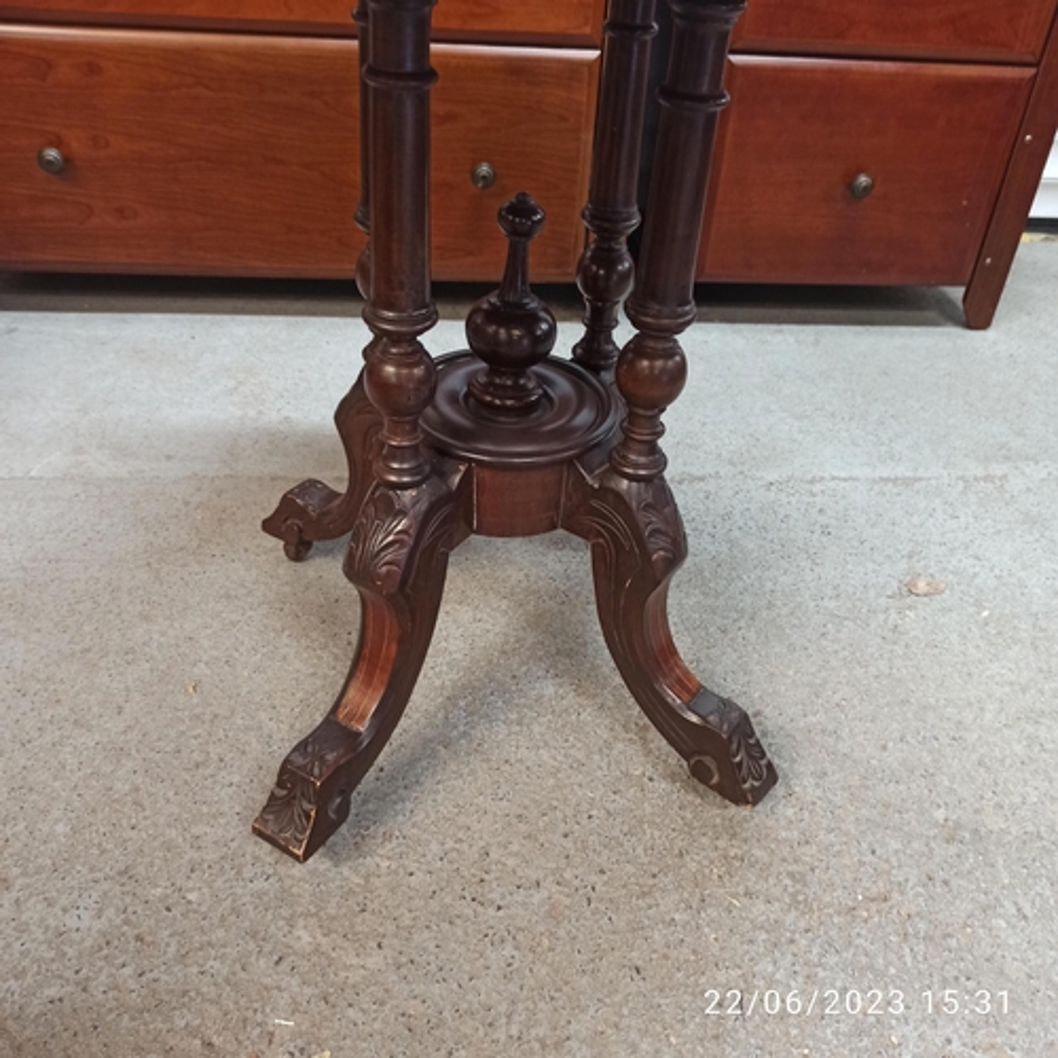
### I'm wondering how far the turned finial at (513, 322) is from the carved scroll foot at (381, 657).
~0.27 m

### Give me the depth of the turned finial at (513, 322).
~1.19 m

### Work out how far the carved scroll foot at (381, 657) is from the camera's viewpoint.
~1.16 m

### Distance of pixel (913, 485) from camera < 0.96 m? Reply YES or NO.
NO

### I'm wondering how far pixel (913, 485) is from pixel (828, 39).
~0.52 m

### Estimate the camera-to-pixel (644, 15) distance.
~1.19 m

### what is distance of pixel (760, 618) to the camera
~1.40 m

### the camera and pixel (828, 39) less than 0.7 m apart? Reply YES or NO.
NO

